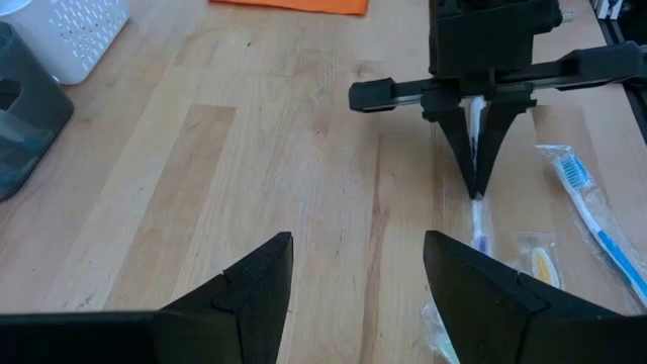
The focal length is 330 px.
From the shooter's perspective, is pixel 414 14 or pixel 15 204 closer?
pixel 15 204

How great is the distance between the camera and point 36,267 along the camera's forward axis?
25.0 cm

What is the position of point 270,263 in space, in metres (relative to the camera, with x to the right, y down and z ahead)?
(-0.014, 0.019, 0.080)

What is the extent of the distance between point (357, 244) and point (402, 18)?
0.28 metres

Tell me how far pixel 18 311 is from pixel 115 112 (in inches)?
7.38

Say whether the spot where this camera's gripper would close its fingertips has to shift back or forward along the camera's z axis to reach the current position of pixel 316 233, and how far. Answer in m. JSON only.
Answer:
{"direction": "forward", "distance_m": 0.145}

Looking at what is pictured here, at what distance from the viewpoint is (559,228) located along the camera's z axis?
0.815 ft

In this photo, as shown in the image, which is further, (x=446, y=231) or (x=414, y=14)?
(x=414, y=14)

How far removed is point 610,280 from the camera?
0.749 ft

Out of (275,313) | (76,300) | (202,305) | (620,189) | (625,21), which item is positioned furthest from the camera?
(625,21)

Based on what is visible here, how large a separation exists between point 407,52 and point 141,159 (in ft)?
0.94

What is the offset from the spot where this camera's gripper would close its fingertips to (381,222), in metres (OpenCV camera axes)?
(0.033, 0.010, 0.147)

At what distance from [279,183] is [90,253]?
157 mm

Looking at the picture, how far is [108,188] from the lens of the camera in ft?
0.93

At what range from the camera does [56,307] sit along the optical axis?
9.22 inches

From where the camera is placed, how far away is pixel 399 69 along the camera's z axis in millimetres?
339

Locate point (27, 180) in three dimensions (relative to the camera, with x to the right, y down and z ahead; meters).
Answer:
(-0.266, -0.004, 0.289)

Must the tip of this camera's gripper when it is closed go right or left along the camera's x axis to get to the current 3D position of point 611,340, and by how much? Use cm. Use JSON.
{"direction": "right", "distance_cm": 2.8}

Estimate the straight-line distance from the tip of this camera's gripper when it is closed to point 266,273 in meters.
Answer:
0.04

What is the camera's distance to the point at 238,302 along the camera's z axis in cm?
6.2

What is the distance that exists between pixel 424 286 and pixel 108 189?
271mm

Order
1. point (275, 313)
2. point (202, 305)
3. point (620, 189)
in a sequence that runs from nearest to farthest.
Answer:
point (202, 305), point (275, 313), point (620, 189)

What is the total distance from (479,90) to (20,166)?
1.233ft

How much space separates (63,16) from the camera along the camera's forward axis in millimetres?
303

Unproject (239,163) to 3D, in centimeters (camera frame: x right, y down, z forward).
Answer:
(-7.7, -2.0, 28.9)

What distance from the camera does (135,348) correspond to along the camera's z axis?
3.6 cm
